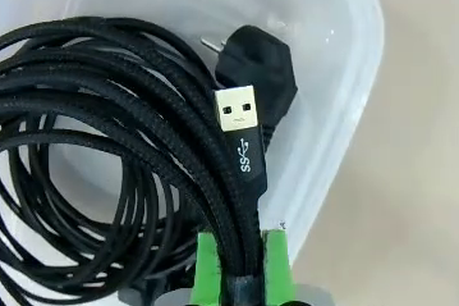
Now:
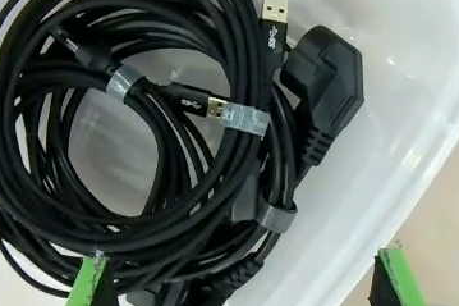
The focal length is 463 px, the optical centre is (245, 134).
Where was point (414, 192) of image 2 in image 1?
[333, 169]
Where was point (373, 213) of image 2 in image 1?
[301, 192]
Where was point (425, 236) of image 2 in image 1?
[397, 208]
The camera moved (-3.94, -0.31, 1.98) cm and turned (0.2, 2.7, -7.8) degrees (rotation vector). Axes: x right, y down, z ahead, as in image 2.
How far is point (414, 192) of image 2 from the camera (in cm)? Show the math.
Match in image 1: (333, 169)
Lens distortion: too large to triangulate
Depth by eye ≈ 16.7 cm
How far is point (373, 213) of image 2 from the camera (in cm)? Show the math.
Match in image 1: (301, 192)
Lens distortion: too large to triangulate
Depth by eye ≈ 17.6 cm
